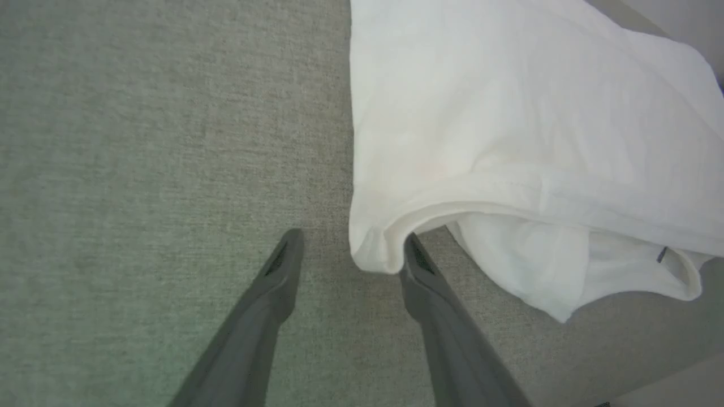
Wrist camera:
Does the surface at (200,95) fall at a range of less than 5 cm from the camera?
(1) No (2) Yes
1

Need to know if the surface at (297,393) is further from the camera than the surface at (552,274).
(1) No (2) Yes
1

What's the length of the vector from the surface at (375,314) to the surface at (297,393)?
(1) 8 cm (2) 13 cm (3) 5 cm
3

The surface at (368,324) closer than the surface at (590,308)?
(1) Yes (2) No
1

Who's closer to the camera, the surface at (546,227) or the surface at (375,314)?
(1) the surface at (546,227) (2) the surface at (375,314)
2

